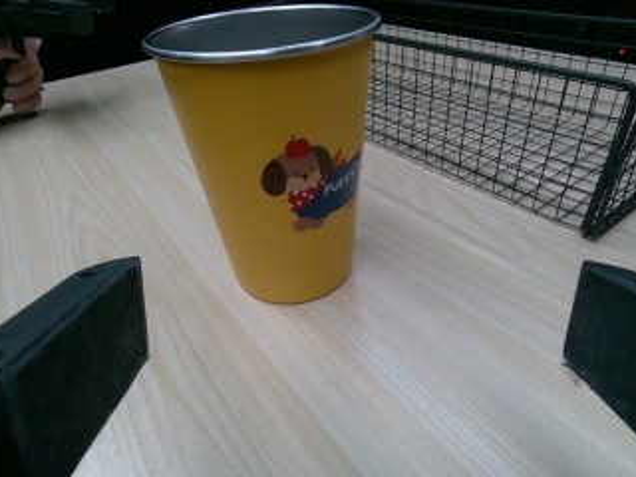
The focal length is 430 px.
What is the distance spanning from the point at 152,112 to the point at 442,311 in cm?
36.2

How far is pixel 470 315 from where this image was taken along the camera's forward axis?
0.612 ft

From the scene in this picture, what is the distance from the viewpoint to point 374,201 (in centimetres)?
26.6

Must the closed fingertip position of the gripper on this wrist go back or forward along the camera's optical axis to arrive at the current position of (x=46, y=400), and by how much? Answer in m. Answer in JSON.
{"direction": "back", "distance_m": 0.060}

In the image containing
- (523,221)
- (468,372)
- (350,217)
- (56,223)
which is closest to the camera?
(468,372)

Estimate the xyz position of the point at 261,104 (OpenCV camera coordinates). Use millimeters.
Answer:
(-18, -42, 135)

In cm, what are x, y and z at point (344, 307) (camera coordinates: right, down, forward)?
(1.2, 3.1, 19.5)

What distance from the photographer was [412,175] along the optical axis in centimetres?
28.9

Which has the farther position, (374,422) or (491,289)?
(491,289)

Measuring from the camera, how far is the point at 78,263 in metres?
0.235

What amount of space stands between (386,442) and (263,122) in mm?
113

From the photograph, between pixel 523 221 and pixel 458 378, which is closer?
pixel 458 378

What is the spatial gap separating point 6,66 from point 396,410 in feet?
1.511

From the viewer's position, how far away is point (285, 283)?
18.9 centimetres

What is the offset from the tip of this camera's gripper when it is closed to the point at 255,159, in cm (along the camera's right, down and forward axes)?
(-2.9, -3.3, 3.6)

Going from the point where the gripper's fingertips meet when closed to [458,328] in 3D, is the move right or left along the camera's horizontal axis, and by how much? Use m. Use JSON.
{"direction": "right", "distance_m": 0.051}

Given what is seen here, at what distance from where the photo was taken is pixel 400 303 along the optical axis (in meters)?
0.195

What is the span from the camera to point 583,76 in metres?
0.192

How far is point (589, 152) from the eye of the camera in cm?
29.7

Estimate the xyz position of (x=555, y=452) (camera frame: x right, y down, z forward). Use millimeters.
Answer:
(75, 68, 137)

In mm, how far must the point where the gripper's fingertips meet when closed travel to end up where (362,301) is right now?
89

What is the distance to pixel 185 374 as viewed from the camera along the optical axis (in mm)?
170

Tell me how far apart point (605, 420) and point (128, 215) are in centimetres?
26.1

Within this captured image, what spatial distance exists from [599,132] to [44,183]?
0.413 meters

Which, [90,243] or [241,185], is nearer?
[241,185]

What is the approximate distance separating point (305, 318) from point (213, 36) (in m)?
0.130

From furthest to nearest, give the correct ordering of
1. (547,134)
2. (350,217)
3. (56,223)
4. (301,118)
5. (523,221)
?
1. (547,134)
2. (56,223)
3. (523,221)
4. (350,217)
5. (301,118)
